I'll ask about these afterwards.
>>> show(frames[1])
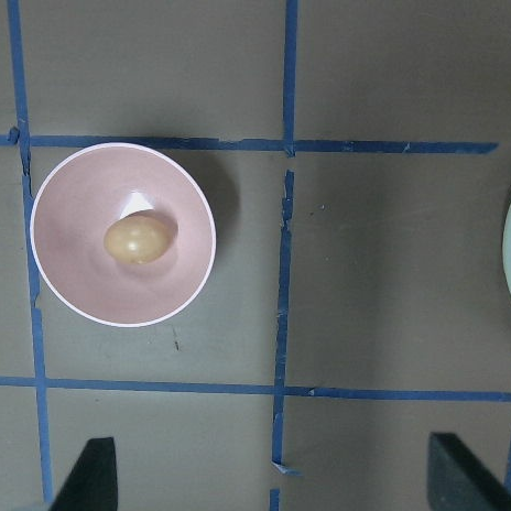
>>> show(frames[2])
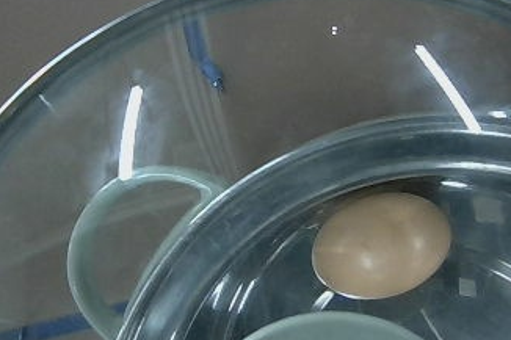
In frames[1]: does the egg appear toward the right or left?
Left.
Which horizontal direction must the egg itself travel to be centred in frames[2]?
Left.
